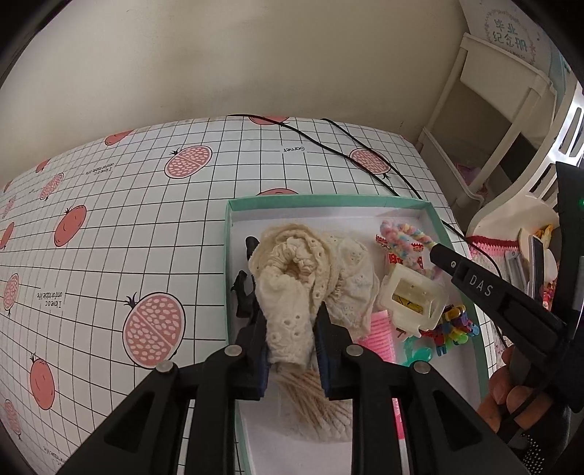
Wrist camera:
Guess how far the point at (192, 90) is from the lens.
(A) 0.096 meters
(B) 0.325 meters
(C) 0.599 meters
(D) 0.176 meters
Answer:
(B)
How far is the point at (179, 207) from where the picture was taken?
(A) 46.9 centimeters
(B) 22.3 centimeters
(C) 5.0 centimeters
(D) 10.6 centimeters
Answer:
(B)
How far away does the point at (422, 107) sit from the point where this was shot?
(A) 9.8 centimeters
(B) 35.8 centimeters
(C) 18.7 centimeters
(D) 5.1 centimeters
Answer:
(B)
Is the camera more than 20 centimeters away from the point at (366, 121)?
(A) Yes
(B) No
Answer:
(A)
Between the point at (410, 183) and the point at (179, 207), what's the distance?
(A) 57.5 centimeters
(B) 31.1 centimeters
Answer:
(B)
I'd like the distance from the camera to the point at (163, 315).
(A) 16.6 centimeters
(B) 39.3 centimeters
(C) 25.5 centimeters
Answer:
(A)
